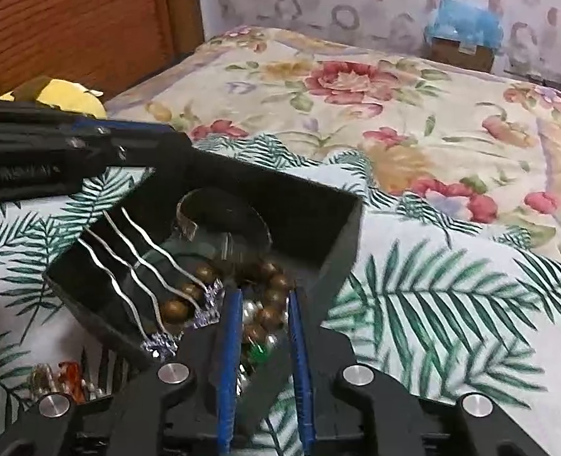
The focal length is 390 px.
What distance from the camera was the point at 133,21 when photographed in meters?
1.033

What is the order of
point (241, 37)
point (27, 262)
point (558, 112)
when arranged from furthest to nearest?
1. point (241, 37)
2. point (558, 112)
3. point (27, 262)

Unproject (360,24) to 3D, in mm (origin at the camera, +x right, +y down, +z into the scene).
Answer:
(425, -1044, 1788)

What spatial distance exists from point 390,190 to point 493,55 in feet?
4.255

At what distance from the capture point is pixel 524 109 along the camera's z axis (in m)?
0.924

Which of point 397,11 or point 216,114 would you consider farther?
point 397,11

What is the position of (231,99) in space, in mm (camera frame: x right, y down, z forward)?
(-130, -340, 988)

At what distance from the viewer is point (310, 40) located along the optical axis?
127.1cm

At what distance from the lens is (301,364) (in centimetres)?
8.7

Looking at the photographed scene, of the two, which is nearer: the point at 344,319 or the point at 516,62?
the point at 344,319

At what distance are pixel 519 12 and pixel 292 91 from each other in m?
1.328

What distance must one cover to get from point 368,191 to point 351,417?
1.878ft

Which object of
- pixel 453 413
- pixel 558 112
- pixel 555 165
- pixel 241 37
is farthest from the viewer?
pixel 241 37

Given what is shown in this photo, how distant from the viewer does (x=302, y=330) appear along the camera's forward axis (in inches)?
3.93

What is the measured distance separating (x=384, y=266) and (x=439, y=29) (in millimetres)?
1774

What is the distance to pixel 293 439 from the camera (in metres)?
0.169

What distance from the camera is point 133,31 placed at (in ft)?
3.444

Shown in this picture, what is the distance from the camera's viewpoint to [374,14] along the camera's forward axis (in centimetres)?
171.7

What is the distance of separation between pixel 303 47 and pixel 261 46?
0.146 m

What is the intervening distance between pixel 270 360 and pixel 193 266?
92 mm

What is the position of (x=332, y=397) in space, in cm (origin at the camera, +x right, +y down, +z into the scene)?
(1.1, 3.7, 7.8)

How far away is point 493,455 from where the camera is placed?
2.17 inches

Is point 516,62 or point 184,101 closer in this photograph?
point 184,101
